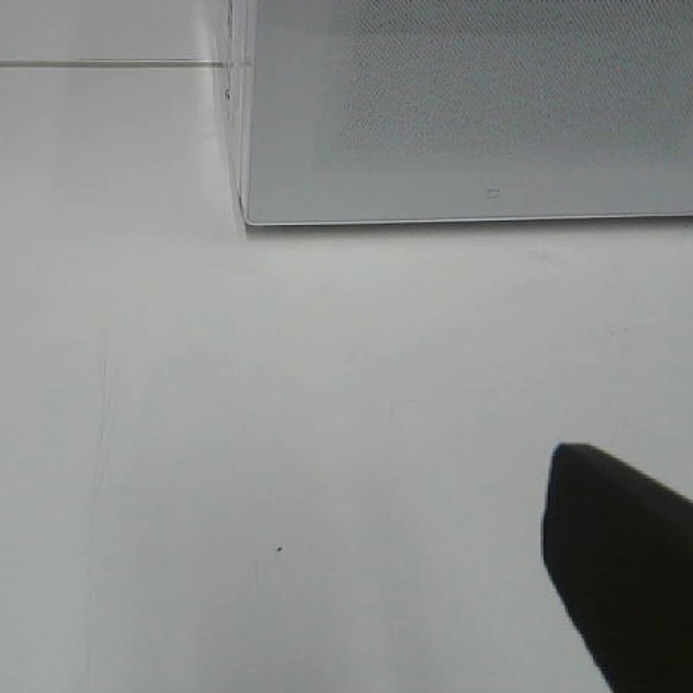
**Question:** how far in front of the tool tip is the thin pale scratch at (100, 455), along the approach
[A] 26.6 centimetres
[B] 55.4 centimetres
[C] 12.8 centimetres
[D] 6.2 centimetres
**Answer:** A

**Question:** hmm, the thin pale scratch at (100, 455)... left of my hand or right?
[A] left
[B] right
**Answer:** A

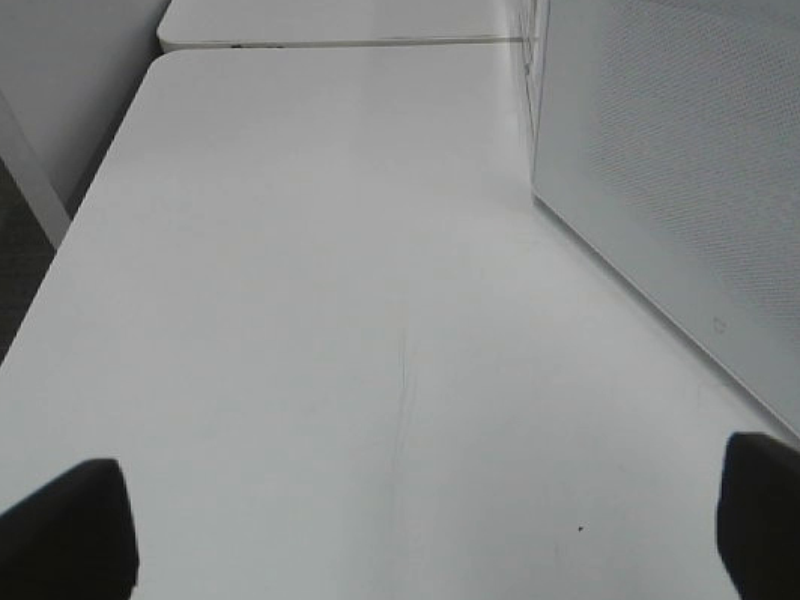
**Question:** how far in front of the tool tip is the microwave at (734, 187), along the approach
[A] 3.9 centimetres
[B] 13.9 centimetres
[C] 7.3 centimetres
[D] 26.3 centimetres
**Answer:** D

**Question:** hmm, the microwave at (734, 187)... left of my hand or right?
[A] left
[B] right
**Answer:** B

